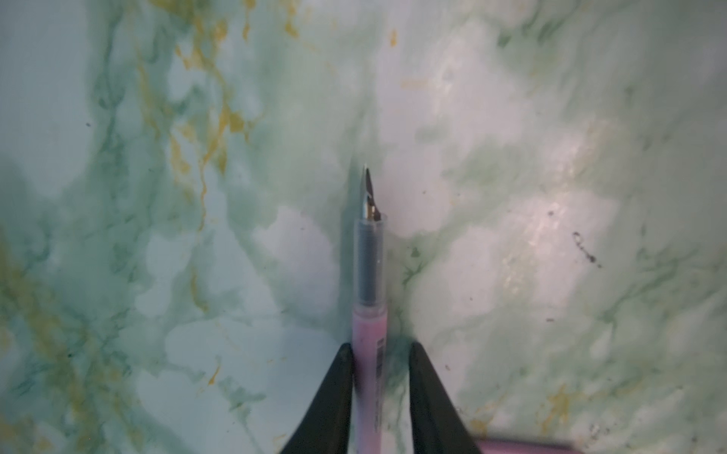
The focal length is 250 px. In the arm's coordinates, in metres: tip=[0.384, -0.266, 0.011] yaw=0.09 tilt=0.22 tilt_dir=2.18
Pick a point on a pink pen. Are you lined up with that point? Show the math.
Pink pen: at (370, 303)
Spot straight below the gripper: (377, 357)
Gap right in the picture ≈ -0.002 m
Gap up in the picture ≈ 0.026 m
Picture right, in the arm's axes = (cos(yaw), sin(yaw)) = (cos(0.09), sin(0.09)) = (0.996, 0.090)
Picture up, in the arm's axes = (-sin(yaw), cos(yaw)) = (-0.090, 0.996)
Move = gap right × picture right + gap up × picture up = -0.002 × (0.996, 0.090) + 0.026 × (-0.090, 0.996) = (-0.004, 0.026) m
Target = tip + move = (0.384, -0.266) + (-0.004, 0.026) = (0.380, -0.240) m
Length of the move = √((-0.004)² + 0.026²) = 0.026 m
Lined up (within 0.02 m)? 0.026 ≥ 0.02, so no
